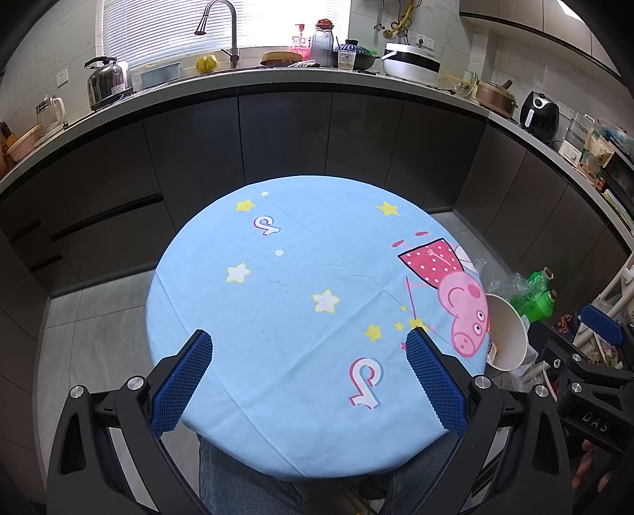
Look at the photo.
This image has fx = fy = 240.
How far off is the point at (273, 260) from the point at (141, 259)? Roughly is fine. Use a full sentence. -> A string stretched from the point at (141, 259) to the point at (273, 260) would measure 37 in.
What's the spatial distance between the point at (126, 198) and the point at (436, 91)? Roughly is fine. Use a full sentence. -> The point at (436, 91) lies at a distance from the point at (126, 198) of about 54 in.
At which pixel can you see the round table, and how far away, in inches? -> (277, 301), 13 in
